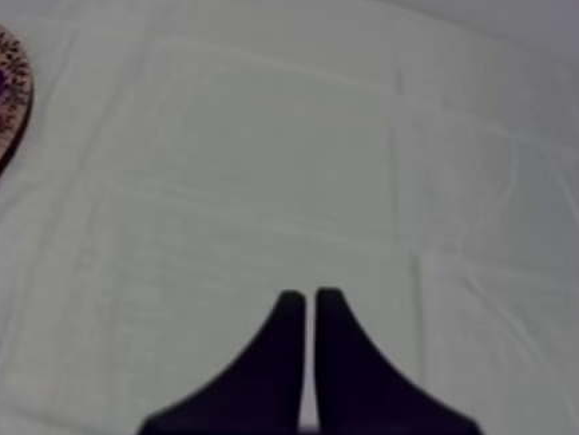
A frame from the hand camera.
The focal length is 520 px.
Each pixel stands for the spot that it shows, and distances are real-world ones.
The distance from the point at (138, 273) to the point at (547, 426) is 267 mm.
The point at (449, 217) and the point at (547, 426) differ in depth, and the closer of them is the point at (547, 426).
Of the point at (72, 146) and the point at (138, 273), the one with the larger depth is the point at (72, 146).
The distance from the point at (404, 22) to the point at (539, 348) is 407 mm.
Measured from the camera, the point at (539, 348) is 314 mm away.
